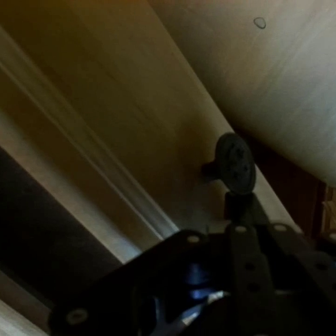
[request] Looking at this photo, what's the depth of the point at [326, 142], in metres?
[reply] Depth: 0.398 metres.
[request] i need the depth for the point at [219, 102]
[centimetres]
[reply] Somewhere near 43.3 centimetres.
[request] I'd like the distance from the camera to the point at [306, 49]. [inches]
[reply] Looks like 13.7 inches.
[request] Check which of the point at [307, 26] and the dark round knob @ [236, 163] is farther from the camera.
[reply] The point at [307, 26] is more distant.
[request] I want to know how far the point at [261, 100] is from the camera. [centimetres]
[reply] The depth is 40.4 centimetres.
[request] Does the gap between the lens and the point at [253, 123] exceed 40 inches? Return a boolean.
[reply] False
